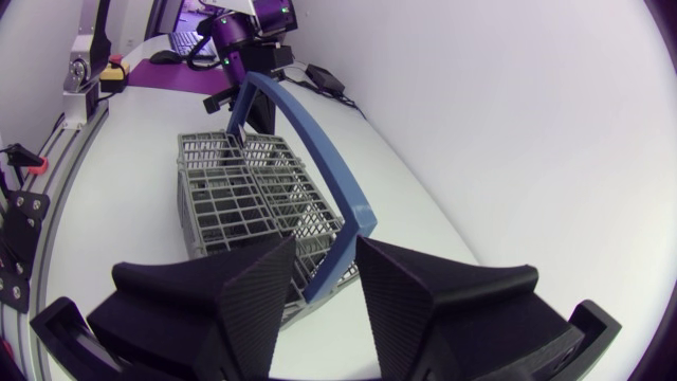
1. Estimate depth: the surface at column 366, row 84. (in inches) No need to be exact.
39 inches
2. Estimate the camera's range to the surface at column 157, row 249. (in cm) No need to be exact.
24 centimetres
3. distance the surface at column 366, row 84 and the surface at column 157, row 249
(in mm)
994 millimetres
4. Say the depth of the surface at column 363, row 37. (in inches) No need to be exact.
40 inches
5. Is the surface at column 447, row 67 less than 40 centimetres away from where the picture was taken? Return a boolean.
False
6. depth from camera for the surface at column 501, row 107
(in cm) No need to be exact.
52 centimetres
